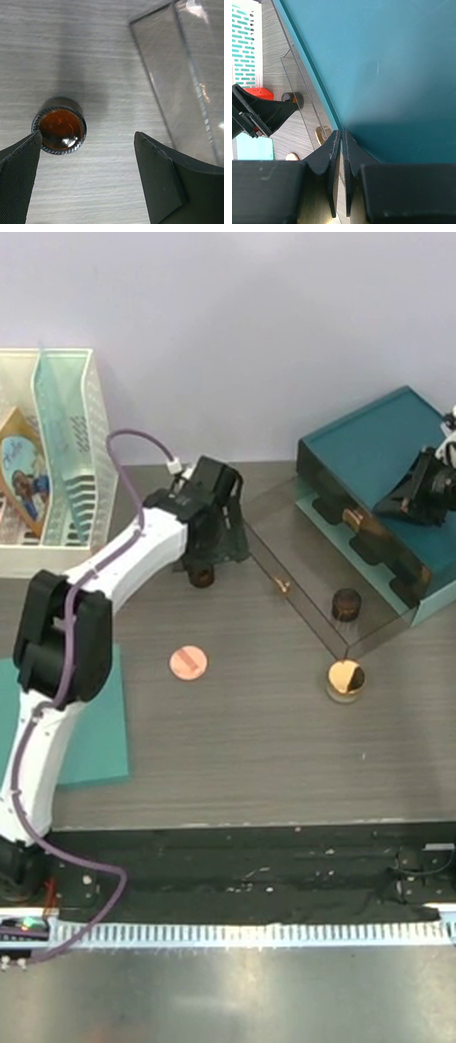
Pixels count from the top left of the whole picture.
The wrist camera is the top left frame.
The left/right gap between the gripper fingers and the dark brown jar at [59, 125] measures 2.5 centimetres left.
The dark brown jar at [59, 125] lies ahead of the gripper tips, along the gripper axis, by 1.1 centimetres.
